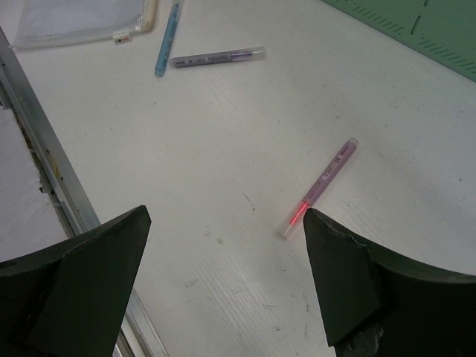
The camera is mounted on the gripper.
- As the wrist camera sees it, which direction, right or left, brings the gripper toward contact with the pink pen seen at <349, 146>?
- right
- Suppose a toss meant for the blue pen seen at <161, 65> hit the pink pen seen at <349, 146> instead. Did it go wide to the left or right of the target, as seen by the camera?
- right
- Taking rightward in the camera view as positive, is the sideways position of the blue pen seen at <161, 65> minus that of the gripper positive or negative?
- negative
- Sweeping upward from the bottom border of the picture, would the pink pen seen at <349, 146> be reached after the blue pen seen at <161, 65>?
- no
